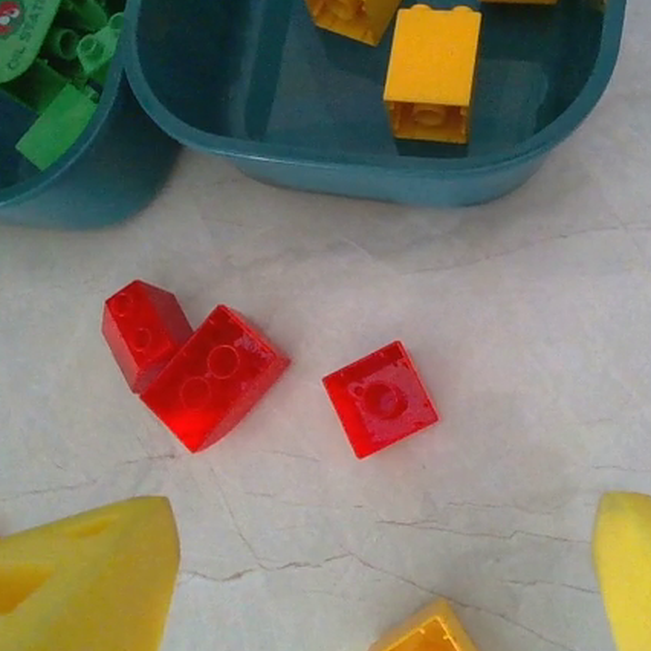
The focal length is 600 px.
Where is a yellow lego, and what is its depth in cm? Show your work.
Pixel: (436, 42)
Edges: (423, 140), (437, 11)
Apparent size = sqrt((437 - 423)^2 + (140 - 11)^2) = 130 px
Real size ≈ 4.8 cm
Depth = focal length * real size / apparent size = 600 * 4.8 / 130 = 22.2 cm
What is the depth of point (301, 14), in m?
0.272
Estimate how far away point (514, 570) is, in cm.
21.3
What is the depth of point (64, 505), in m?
0.248
